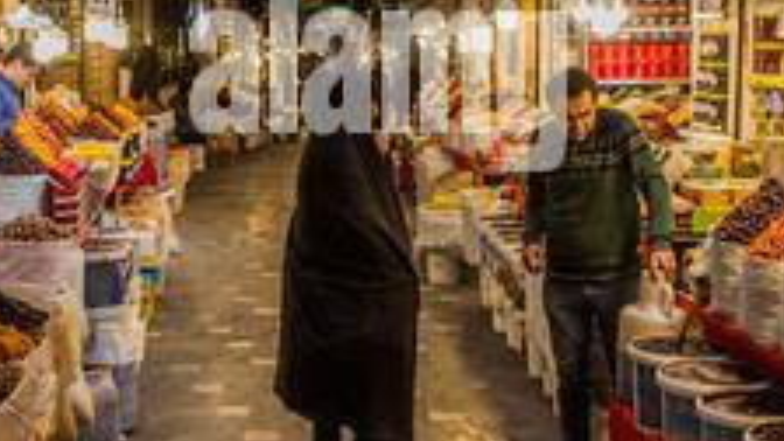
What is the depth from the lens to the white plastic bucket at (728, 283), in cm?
542.2
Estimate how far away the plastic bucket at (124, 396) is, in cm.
723.0
